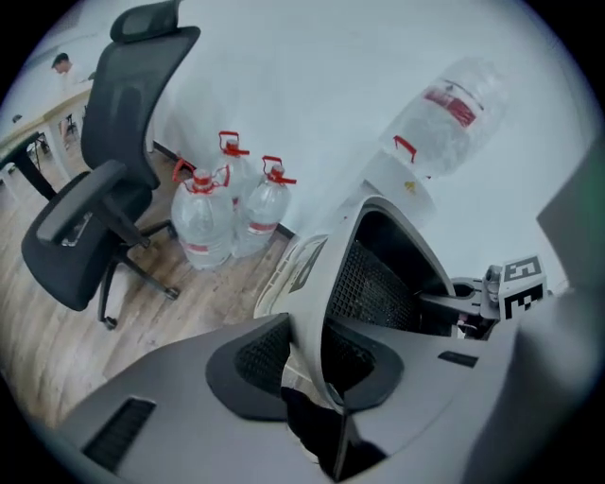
**Question:** What's the distance from my viewpoint to point (380, 192)?
**Answer:** 394 mm

**Question:** what is distance of point (420, 215) to the camera
**Answer:** 388 mm

**Question:** How far is point (229, 260) away from point (227, 301)?
**Answer:** 233 mm

**Question:** Please tell me the depth of point (205, 193) as seen from the camera.
**Answer:** 405 mm

**Question:** Please give distance of point (380, 192) from point (212, 305).
**Answer:** 879 mm

**Question:** What's the z-distance of point (227, 301) from the camera?
**Answer:** 672 mm

**Question:** What depth does the camera see point (298, 166) at?
**Answer:** 690 mm

